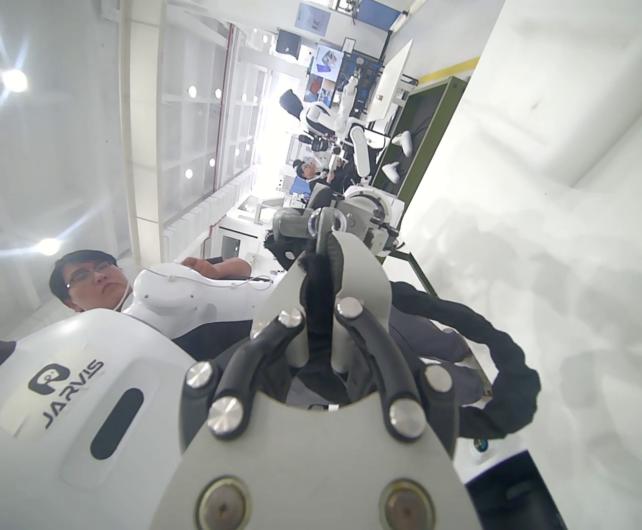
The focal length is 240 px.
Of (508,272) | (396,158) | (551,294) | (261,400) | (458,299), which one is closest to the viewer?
(261,400)

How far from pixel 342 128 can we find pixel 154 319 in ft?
6.94

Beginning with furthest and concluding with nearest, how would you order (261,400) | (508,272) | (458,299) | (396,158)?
(396,158) > (458,299) > (508,272) > (261,400)

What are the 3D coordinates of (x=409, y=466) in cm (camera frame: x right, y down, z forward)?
(2.0, 4.5, 4.9)

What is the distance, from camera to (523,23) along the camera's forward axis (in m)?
0.32

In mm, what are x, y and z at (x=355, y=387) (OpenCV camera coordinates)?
(14, 48, 87)

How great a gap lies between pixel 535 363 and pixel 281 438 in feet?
0.98

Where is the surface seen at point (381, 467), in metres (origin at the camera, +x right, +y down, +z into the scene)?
(0.014, 0.045, 0.049)

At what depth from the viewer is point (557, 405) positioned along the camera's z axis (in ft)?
0.66

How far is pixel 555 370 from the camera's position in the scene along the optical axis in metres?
0.21

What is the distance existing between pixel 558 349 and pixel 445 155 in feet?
1.37

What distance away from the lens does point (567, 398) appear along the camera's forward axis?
0.20m

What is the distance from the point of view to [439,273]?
426 mm

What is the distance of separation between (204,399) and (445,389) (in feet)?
0.22

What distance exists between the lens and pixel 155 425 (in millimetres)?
247

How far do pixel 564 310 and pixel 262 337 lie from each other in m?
0.30

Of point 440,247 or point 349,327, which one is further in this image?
point 440,247

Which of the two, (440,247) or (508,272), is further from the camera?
(440,247)

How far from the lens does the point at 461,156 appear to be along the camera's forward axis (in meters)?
0.44

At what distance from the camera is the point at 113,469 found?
0.661 feet

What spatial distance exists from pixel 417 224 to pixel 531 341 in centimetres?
34.3

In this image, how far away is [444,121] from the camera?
23.92 inches

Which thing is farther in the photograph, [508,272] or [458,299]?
[458,299]
